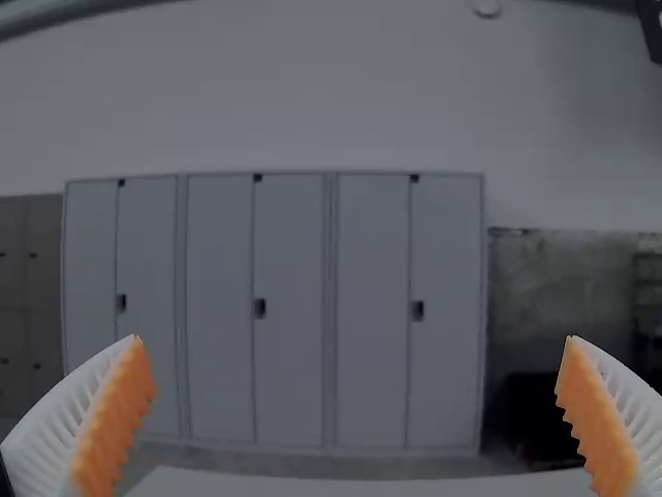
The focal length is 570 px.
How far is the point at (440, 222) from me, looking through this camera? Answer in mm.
3343 millimetres
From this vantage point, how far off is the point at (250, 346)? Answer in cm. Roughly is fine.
332 centimetres
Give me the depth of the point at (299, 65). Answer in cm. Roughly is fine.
338 centimetres
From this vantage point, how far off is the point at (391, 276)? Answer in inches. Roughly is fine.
132 inches
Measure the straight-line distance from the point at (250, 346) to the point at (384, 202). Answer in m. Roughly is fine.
1.16 metres
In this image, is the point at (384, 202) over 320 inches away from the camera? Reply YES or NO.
NO
